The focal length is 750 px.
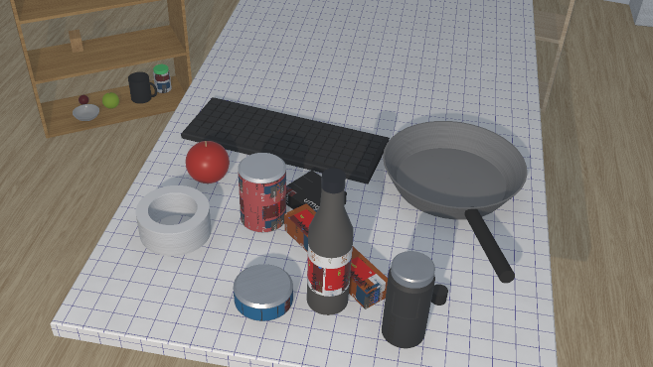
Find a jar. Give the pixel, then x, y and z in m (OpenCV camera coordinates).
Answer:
(408, 299), at (0.103, 0.147, 0.953)

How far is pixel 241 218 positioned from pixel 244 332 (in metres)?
0.225

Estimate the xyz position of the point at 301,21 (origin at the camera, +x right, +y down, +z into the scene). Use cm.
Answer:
(-5.7, -37.4, 173.9)

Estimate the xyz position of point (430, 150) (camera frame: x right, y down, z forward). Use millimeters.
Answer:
(188, -60, 1365)

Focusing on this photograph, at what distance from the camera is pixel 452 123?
4.476 ft

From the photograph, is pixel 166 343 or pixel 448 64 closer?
pixel 166 343

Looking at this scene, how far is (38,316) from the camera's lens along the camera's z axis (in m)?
2.112

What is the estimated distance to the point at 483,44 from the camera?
1.680 metres

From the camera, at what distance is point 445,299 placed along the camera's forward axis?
1.082 m

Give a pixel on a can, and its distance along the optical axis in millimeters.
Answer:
(263,293), 1045 millimeters

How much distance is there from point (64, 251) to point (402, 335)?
1.607 meters

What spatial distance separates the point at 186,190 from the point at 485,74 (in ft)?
2.355

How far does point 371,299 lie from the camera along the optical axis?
3.501ft

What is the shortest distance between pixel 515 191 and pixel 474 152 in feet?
0.515

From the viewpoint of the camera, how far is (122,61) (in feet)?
8.963

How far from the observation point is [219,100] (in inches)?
56.89

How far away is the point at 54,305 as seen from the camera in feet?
7.049

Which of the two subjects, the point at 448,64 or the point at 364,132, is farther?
the point at 448,64
